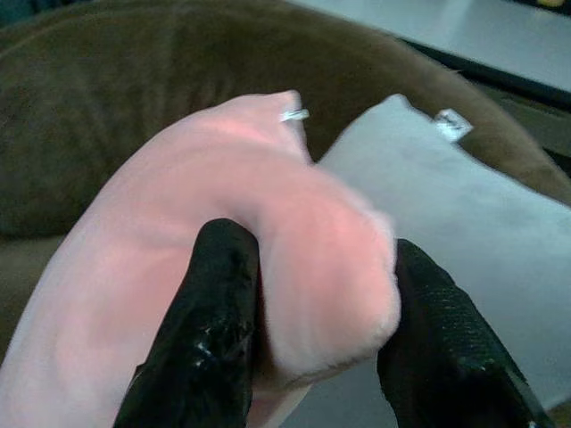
Prompt: Need the closer of the point at (351, 279) and the point at (22, 161) to the camera.
A. the point at (22, 161)
B. the point at (351, 279)
Response: B.

Prompt: What depth would a depth sensor at the camera report for the pink pillow @ (294, 267)?
A. 0.149 m
B. 0.067 m
C. 0.100 m
D. 0.223 m
Response: B.

Prompt: does the camera sit more than 0.09 m from the point at (307, 238)
A. Yes
B. No
Response: B.

Prompt: Please report the distance between the lens and the point at (65, 106).
A. 0.500 m
B. 0.981 m
Response: A.

